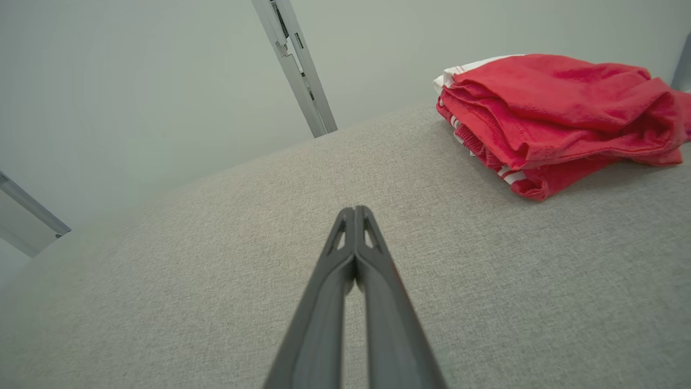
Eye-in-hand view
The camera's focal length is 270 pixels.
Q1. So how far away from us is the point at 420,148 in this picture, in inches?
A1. 12.4 in

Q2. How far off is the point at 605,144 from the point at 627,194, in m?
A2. 0.049 m

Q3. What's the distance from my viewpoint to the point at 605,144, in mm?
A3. 176 mm

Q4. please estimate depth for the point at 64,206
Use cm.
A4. 87.4 cm

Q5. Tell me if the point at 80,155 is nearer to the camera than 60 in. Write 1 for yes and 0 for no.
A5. 1

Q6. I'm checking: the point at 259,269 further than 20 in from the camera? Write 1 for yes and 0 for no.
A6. 0

